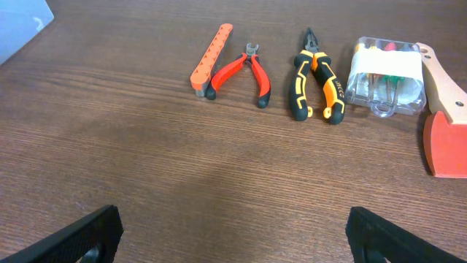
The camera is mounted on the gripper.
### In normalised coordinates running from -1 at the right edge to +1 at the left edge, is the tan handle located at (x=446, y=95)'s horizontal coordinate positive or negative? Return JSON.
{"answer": "negative"}

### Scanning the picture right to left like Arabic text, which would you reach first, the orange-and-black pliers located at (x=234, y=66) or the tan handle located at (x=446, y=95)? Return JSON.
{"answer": "the tan handle"}

